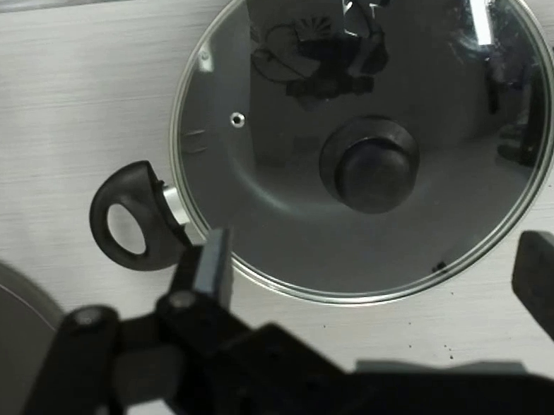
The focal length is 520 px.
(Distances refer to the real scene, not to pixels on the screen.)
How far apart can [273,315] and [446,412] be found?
461 mm

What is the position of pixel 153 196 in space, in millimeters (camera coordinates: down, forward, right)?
(-8, 362, -86)

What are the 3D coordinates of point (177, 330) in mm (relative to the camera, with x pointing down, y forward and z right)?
(25, 107, -20)

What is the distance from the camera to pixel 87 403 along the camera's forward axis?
87mm

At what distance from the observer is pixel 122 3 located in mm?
404

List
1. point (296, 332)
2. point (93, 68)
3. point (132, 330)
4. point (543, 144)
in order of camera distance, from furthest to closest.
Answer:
point (296, 332) → point (93, 68) → point (543, 144) → point (132, 330)

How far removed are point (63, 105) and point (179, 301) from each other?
38.3 centimetres

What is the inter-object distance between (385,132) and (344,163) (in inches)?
1.15

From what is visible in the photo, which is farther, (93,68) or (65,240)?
(65,240)

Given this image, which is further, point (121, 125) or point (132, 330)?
point (121, 125)

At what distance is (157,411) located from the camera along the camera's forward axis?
61.3 cm

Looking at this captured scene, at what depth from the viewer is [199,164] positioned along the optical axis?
1.247 ft

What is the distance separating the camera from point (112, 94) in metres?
0.438

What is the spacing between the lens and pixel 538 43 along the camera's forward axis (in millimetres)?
299

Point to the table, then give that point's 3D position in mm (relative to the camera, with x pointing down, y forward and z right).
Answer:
(33, 76), at (-110, 432, -205)

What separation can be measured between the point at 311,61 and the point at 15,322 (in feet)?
1.276

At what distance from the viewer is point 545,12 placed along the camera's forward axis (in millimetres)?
402

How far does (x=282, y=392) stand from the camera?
8.4 cm
